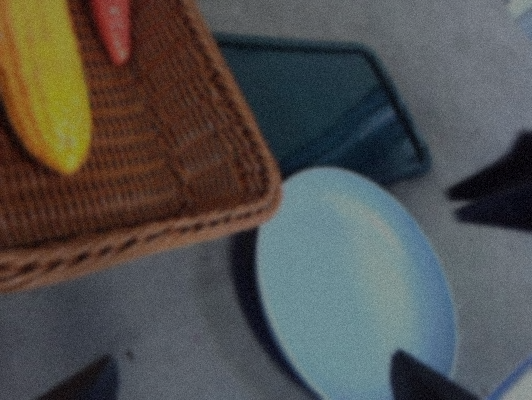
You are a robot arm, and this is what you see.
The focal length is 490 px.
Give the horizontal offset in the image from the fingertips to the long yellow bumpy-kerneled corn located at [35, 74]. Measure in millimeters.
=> Left 114 mm.
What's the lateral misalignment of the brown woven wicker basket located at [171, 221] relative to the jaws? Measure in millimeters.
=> Left 44 mm.
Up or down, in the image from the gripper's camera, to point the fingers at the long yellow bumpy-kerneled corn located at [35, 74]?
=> Up.
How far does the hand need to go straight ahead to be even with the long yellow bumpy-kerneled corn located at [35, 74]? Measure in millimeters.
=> 164 mm.
